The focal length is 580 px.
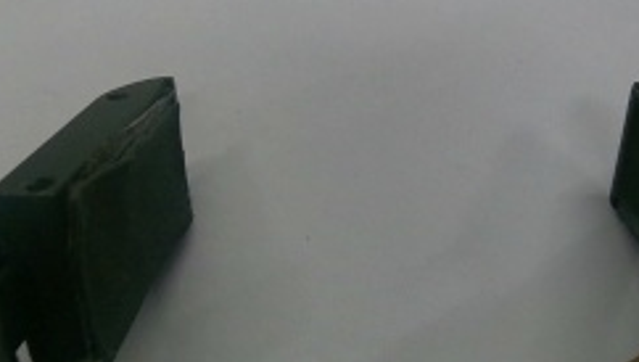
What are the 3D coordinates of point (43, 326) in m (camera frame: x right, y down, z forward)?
(-0.032, 0.017, 0.071)

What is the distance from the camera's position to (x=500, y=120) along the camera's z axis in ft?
0.370

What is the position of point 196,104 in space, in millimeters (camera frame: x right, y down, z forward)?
(-25, -16, 118)

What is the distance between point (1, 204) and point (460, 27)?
0.317 ft

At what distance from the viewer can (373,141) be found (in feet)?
0.367

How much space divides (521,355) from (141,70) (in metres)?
0.092

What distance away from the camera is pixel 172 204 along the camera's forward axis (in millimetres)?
94

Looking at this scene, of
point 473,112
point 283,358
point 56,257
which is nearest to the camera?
point 56,257

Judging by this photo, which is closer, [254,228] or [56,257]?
[56,257]

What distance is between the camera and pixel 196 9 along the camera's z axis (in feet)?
0.431

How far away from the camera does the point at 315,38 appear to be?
0.125 meters

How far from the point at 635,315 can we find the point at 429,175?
0.042 metres

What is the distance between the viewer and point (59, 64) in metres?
0.125

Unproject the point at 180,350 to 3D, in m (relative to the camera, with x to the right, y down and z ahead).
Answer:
(-0.022, 0.026, 0.095)

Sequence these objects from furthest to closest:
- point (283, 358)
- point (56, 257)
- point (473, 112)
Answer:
point (473, 112) → point (283, 358) → point (56, 257)

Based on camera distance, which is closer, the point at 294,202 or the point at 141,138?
the point at 141,138

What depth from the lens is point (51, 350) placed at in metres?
0.072

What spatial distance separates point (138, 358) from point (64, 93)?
5.8 centimetres

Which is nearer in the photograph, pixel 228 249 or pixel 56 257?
pixel 56 257

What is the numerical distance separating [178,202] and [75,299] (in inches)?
1.16

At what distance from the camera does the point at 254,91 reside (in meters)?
0.119

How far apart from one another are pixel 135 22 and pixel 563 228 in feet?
0.329

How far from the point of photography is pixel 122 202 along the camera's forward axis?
7.7cm
